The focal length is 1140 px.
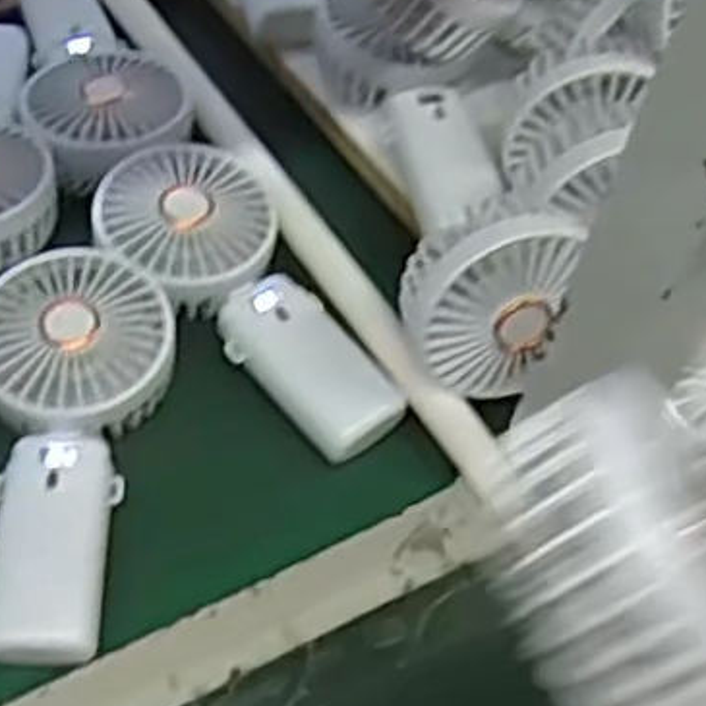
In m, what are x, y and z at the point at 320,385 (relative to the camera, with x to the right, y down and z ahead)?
(-0.015, 0.015, 0.514)

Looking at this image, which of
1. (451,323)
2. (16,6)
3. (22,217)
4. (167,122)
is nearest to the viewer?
(451,323)

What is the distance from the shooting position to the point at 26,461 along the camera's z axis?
0.466 metres

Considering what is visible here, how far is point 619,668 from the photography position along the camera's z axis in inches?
10.14

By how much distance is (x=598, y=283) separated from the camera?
0.409 meters

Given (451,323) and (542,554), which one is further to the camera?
(451,323)

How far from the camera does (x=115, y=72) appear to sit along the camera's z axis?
59.6 cm

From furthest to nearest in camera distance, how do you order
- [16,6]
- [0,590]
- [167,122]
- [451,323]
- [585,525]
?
[16,6] > [167,122] > [451,323] > [0,590] > [585,525]

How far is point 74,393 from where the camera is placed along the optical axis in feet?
1.570

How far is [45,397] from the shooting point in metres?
0.476

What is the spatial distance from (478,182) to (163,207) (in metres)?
0.155

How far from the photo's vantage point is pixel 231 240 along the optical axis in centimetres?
54.3

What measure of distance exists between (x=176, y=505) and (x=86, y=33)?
27.3cm

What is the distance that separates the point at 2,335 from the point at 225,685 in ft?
0.593

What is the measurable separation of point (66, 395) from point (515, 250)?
0.646ft

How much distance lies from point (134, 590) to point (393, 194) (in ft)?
0.778

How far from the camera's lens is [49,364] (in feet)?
1.590

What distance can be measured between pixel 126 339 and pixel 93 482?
2.68 inches

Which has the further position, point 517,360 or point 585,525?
point 517,360

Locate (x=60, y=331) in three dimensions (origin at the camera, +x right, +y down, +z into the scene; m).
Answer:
(-0.128, -0.009, 0.491)

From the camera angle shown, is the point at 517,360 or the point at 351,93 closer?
the point at 517,360

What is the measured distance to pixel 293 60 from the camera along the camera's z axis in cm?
63.4

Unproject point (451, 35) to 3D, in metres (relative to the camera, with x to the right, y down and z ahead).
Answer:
(0.047, -0.151, 0.552)
